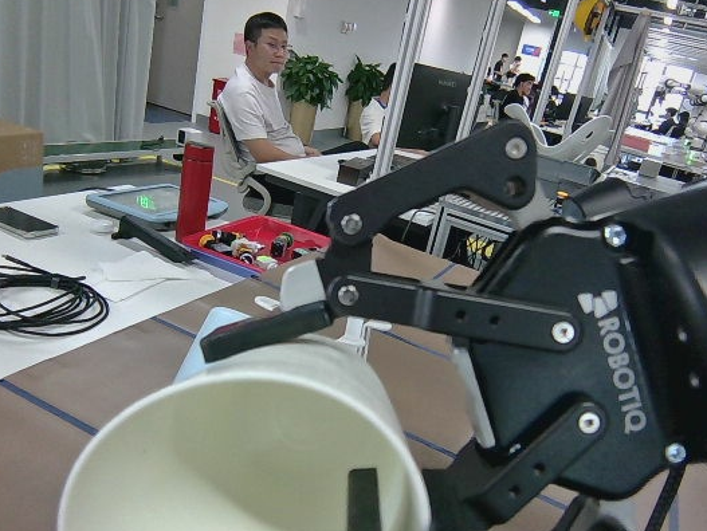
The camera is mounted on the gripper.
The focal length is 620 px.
Going straight from the surface at <629, 330> to the surface at <149, 502> covers 14.1 centimetres.
In camera coordinates, the surface at <74, 205> has a depth of 147.1 centimetres.
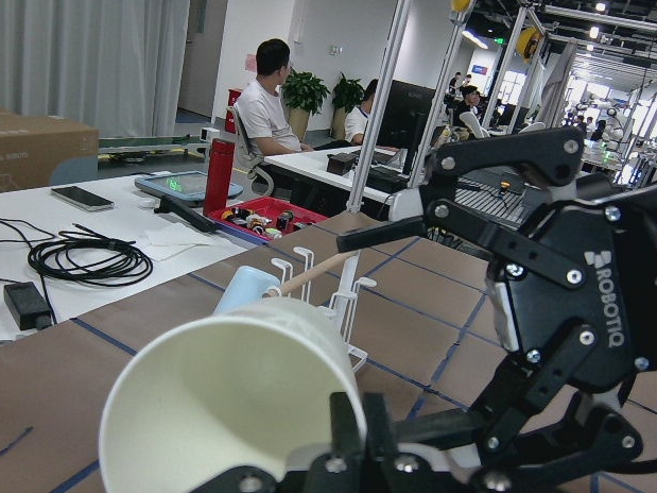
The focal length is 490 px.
Going straight from the surface at <108, 210> to the surface at <511, 447> covers 127.4 centimetres.
In camera coordinates, the surface at <62, 250> has a depth of 102.7 centimetres.
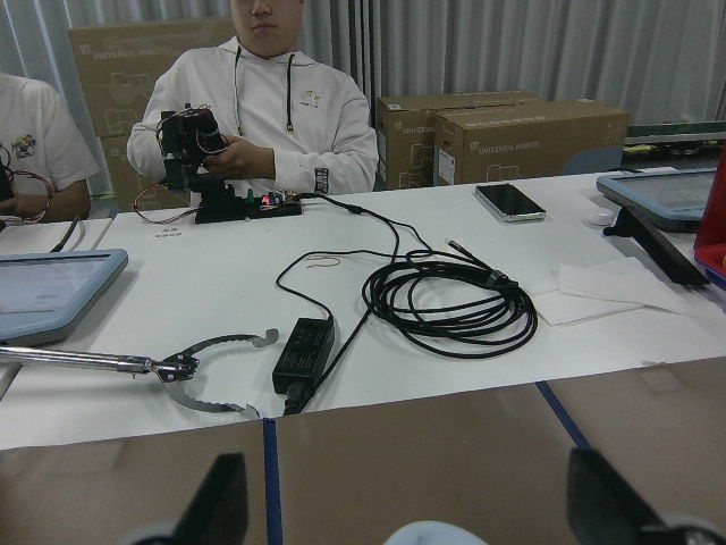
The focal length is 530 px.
Going straight from the surface at <77, 377> to the surface at <326, 244> covers 42.1 centimetres.
In camera coordinates, the surface at <372, 49> has a depth of 307.6 centimetres.
